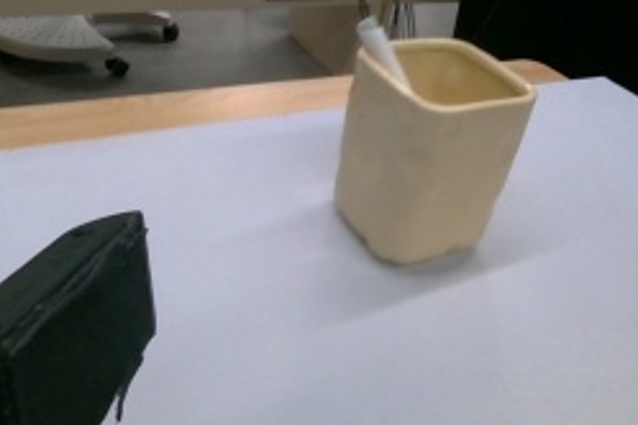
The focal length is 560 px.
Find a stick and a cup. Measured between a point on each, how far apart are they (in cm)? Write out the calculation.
Stick: at (380, 49), depth ≈ 30.2 cm
Cup: at (434, 154), depth ≈ 27.7 cm
Gap across the image ≈ 6.4 cm
Depth gap = 30.2 - 27.7 = 2.5 cm
Straight-line distance = √(gap across the image² + depth gap²) = √(6.4² + 2.5²) = 6.9 cm
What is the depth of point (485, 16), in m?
1.484
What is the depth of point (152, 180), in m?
0.364
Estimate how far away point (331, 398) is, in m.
0.256
